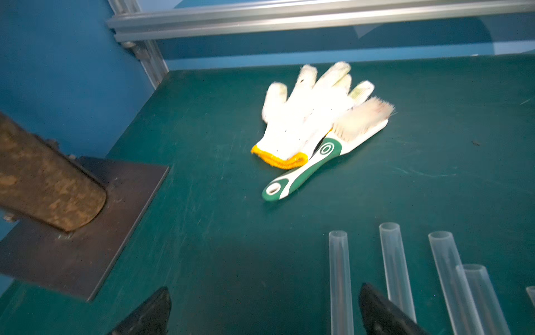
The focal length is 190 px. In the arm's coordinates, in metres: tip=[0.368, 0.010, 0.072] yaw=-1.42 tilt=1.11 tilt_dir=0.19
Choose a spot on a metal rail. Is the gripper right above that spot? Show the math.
Metal rail: at (272, 15)
Spot straight below the gripper: (272, 296)
Offset right in the picture ≈ 0.014 m
Offset up in the picture ≈ 0.359 m
Picture right, in the arm's axes = (cos(yaw), sin(yaw)) = (cos(-1.42), sin(-1.42)) = (0.150, -0.989)
Picture up, in the arm's axes = (-sin(yaw), cos(yaw)) = (0.989, 0.150)
Move = offset right × picture right + offset up × picture up = 0.014 × (0.150, -0.989) + 0.359 × (0.989, 0.150) = (0.357, 0.040) m
Target = tip + move = (0.368, 0.010) + (0.357, 0.040) = (0.725, 0.050) m
Length of the move = √(0.357² + 0.040²) = 0.359 m
Lined up (within 0.02 m)? 0.359 ≥ 0.02, so no
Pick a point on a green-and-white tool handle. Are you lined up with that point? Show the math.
Green-and-white tool handle: at (285, 184)
Spot straight below the gripper: (272, 296)
Offset right in the picture ≈ 0.017 m
Offset up in the picture ≈ 0.091 m
Picture right, in the arm's axes = (cos(yaw), sin(yaw)) = (cos(-1.42), sin(-1.42)) = (0.150, -0.989)
Picture up, in the arm's axes = (-sin(yaw), cos(yaw)) = (0.989, 0.150)
Move = offset right × picture right + offset up × picture up = 0.017 × (0.150, -0.989) + 0.091 × (0.989, 0.150) = (0.093, -0.003) m
Target = tip + move = (0.368, 0.010) + (0.093, -0.003) = (0.461, 0.007) m
Length of the move = √(0.093² + (-0.003)²) = 0.093 m
Lined up (within 0.02 m)? 0.093 ≥ 0.02, so no
